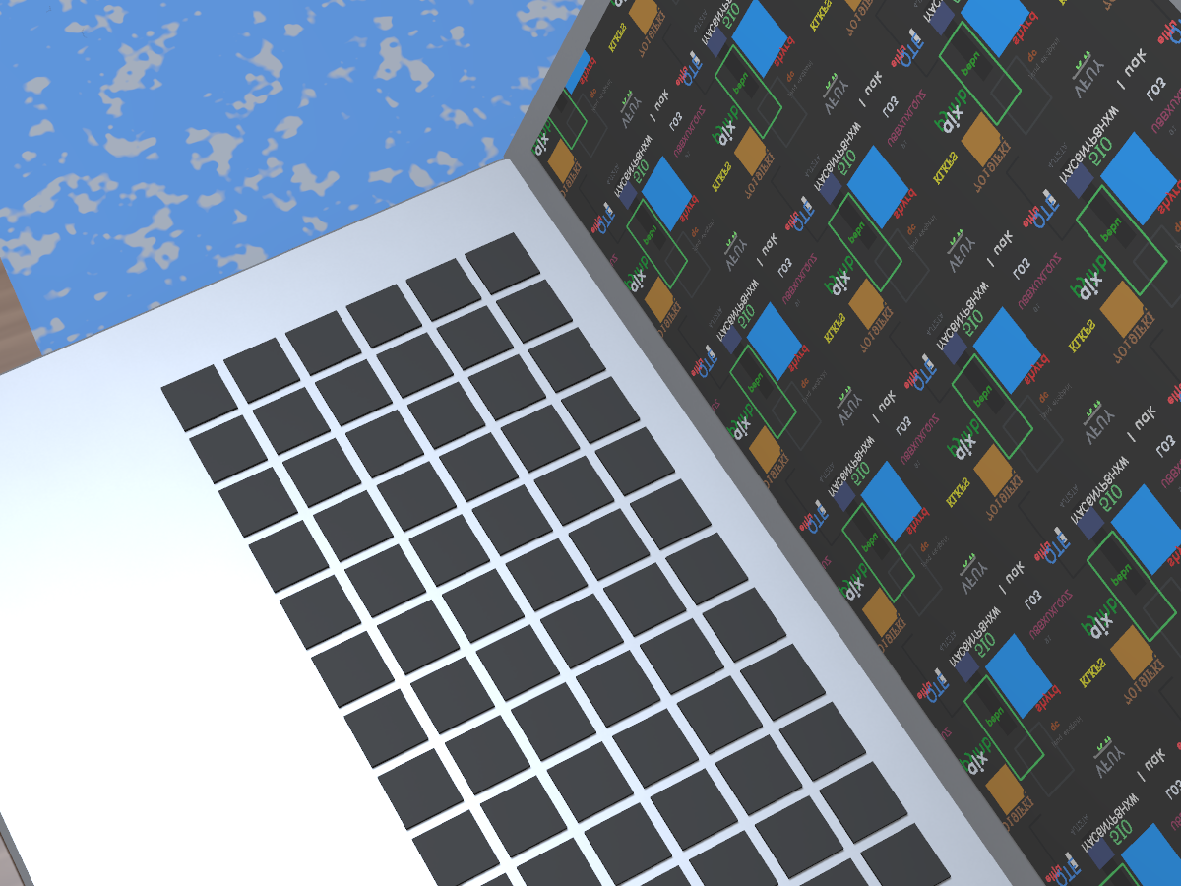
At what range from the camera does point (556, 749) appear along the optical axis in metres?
0.59

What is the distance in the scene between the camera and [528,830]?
0.57m

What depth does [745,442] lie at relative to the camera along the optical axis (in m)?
0.62

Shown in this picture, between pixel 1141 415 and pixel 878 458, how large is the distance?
0.08 meters

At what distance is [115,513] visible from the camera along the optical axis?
62.2 cm

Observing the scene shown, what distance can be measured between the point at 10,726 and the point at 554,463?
0.16m

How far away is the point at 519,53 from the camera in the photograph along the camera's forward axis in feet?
2.39

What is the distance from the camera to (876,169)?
574 mm

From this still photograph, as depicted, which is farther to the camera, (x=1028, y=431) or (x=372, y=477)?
(x=372, y=477)

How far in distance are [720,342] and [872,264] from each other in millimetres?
61

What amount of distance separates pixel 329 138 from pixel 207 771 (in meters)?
0.22

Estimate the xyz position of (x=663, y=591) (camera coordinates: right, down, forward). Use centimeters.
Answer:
(1.9, 3.9, 61.1)

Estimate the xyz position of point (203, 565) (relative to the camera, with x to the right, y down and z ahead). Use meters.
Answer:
(-0.102, 0.032, 0.614)

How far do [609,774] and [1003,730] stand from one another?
0.10 metres

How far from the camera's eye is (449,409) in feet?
2.10

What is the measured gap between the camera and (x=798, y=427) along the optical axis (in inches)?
23.90

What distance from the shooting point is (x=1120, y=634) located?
1.753 feet

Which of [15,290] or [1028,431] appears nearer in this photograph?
[1028,431]

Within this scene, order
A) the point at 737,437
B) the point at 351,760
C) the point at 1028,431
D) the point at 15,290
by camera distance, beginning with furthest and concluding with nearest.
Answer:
1. the point at 15,290
2. the point at 737,437
3. the point at 351,760
4. the point at 1028,431

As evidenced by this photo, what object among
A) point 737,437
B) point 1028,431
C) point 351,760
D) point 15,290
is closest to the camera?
point 1028,431

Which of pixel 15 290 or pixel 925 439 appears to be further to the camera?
pixel 15 290

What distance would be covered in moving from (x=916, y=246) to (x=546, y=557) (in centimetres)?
13.0

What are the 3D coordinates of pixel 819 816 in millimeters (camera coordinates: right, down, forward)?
(57, 93, 578)
